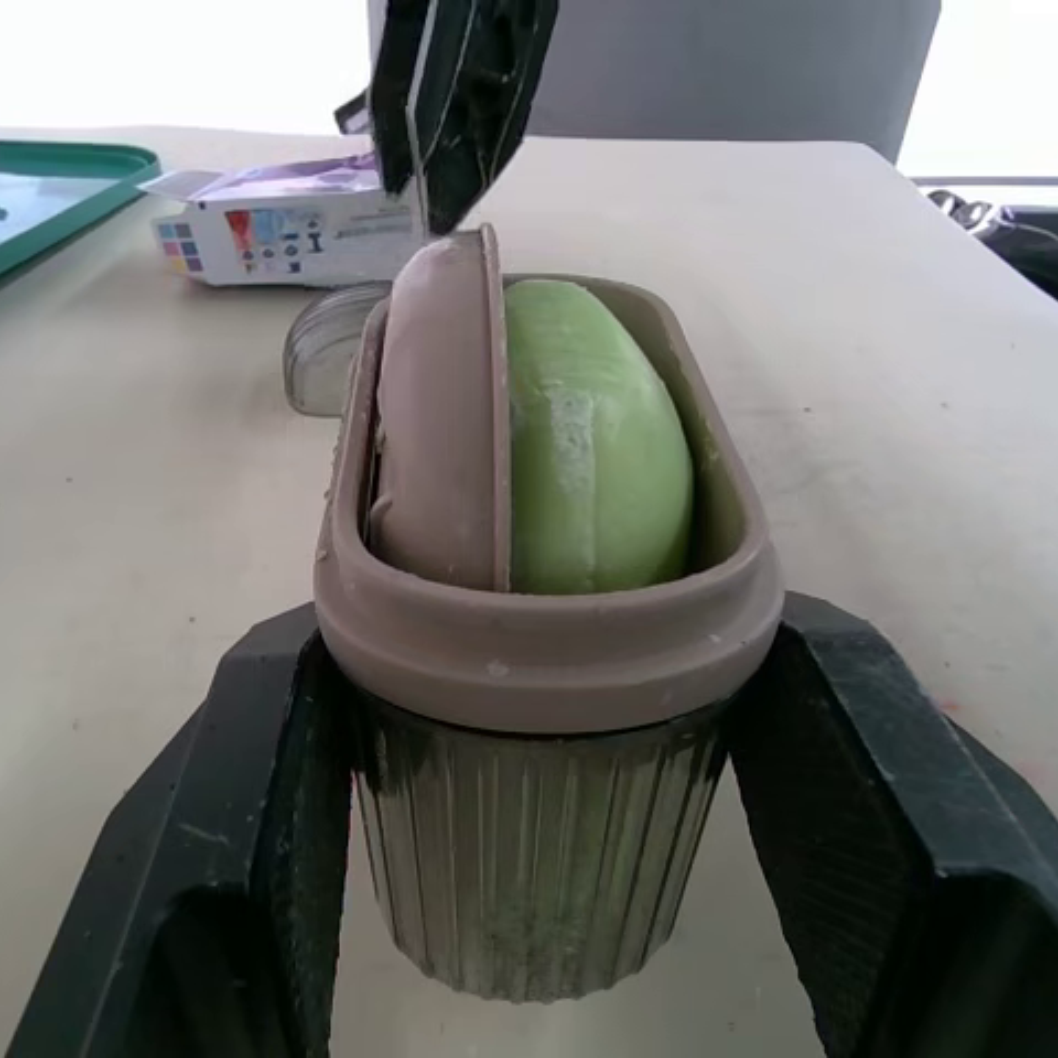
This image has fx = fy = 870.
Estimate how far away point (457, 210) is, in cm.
22.7
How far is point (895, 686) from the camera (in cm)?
6.7
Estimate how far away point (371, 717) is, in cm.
7.7
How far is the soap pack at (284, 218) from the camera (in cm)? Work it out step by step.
True size ≈ 4.8 cm
Edges: (275, 166), (296, 286)
Size in pixels = √((296 - 275)² + (286 - 166)²) = 122 px
Distance from the camera = focal length × true size / size in pixels = 870 × 4.8 / 122 = 34.2 cm
